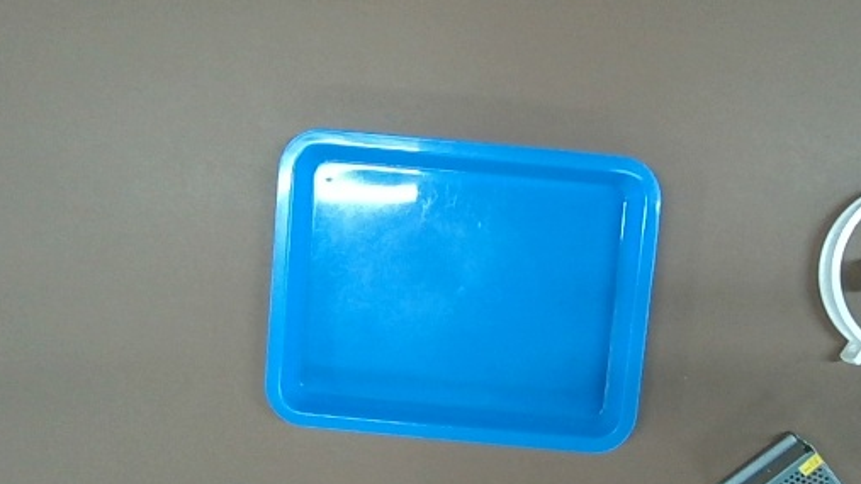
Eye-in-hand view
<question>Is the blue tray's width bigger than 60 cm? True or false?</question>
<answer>False</answer>
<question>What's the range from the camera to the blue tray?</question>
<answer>Approx. 60.9 cm</answer>
